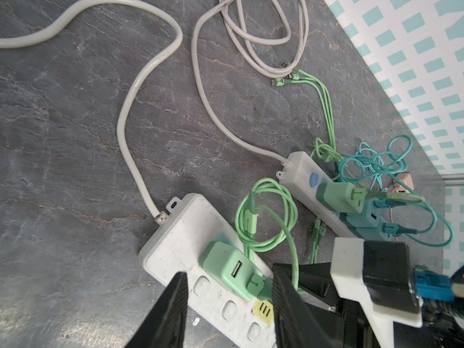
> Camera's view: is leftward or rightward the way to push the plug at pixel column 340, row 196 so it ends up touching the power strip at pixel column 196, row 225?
leftward
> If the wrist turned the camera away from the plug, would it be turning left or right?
left
